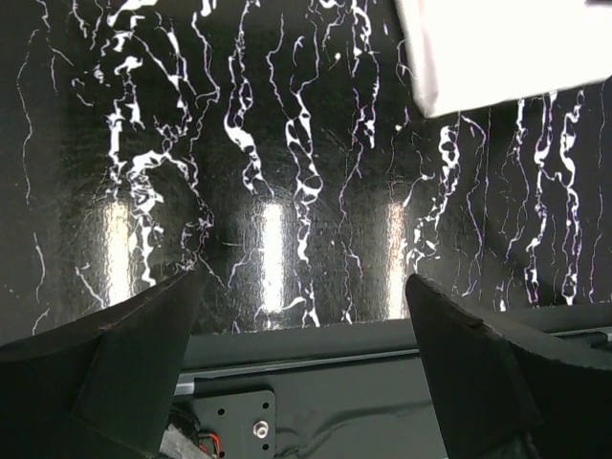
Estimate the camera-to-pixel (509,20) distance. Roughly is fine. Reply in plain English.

The depth of pixel (509,20) is 14in.

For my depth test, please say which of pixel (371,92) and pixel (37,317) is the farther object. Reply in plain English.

Of the two, pixel (371,92) and pixel (37,317), the farther is pixel (371,92).

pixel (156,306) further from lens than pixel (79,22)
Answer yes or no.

no

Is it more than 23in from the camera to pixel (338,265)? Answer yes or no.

no

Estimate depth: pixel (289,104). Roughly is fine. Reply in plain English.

The range from the camera to pixel (289,104) is 13in.

